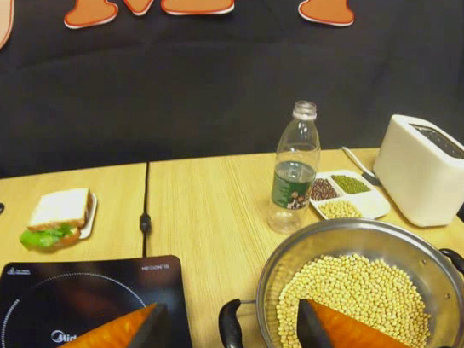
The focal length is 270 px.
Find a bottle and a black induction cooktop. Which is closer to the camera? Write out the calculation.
Bottle: pixel (300, 144), depth ≈ 35.8 cm
Black induction cooktop: pixel (58, 299), depth ≈ 27.2 cm
Compare the depths: 27.2 < 35.8
Answer: black induction cooktop
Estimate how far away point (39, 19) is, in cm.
38.0
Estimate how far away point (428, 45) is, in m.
0.529
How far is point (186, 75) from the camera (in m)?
0.547
